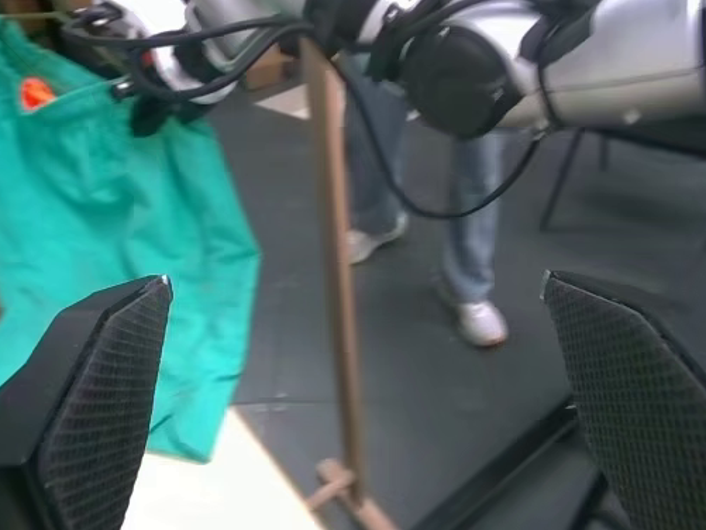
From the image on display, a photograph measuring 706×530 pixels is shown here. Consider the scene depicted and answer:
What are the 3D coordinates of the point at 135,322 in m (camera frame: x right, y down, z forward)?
(-0.034, 0.009, 0.084)

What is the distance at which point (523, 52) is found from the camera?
29.5 centimetres

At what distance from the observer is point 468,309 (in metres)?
1.390

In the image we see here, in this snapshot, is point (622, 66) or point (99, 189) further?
point (99, 189)

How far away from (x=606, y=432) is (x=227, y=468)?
1.005ft

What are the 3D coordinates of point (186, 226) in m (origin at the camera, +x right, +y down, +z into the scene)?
(-0.132, -0.031, 0.434)

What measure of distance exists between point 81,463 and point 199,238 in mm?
388

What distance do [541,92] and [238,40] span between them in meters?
0.181

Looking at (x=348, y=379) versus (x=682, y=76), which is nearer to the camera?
(x=682, y=76)

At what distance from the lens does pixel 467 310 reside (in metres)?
1.393

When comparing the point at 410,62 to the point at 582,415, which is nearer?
the point at 582,415

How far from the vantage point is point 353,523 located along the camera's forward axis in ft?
3.326

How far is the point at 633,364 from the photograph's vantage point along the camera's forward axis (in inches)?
3.20

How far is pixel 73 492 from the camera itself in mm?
63

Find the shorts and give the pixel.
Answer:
(103, 210)

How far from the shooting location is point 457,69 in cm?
30.4

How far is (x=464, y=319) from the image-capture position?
1395mm

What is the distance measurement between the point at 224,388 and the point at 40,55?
278mm
